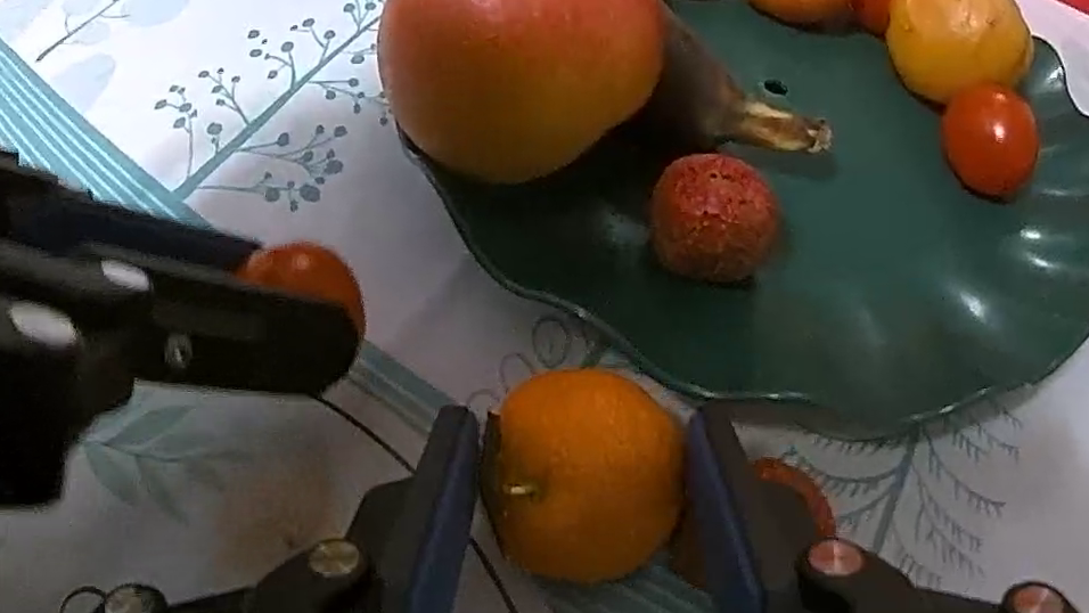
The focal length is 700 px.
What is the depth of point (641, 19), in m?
0.15
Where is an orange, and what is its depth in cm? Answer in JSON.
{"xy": [588, 459], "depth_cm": 11.2}
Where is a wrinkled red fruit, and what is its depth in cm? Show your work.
Location: (714, 213)
Opposite edges: (715, 154), (715, 283)
Apparent span = 283 - 154 = 129 px
Real span ≈ 3.0 cm
Distance = focal length · real span / apparent span = 700 · 3.0 / 129 = 16.3 cm
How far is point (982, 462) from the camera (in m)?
0.15
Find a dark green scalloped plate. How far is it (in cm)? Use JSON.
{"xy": [905, 295], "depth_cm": 17.2}
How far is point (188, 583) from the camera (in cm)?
12.1
